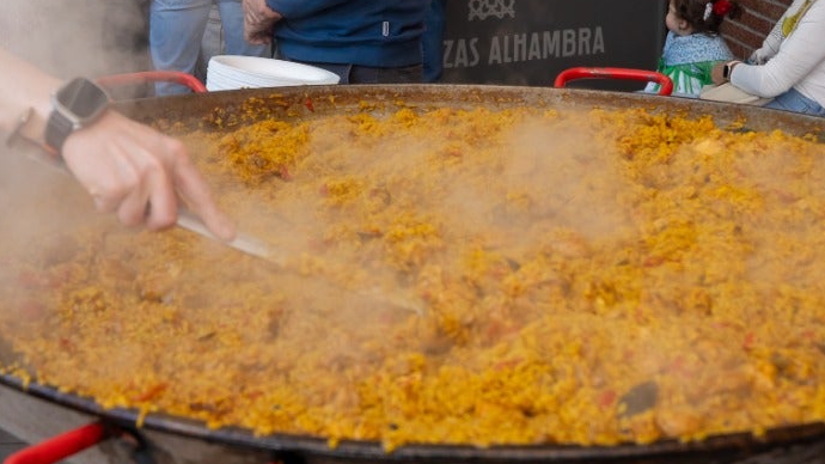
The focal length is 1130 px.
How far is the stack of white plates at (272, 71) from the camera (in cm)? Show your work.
Opposite edges: (205, 82), (338, 75)
Actual size ~ 35.8 cm
Size in pixels = sqrt((338 - 205)**2 + (82 - 75)**2) = 133 px
Distance = focal length * actual size / size in pixels = 1130 * 35.8 / 133 = 304.2 cm
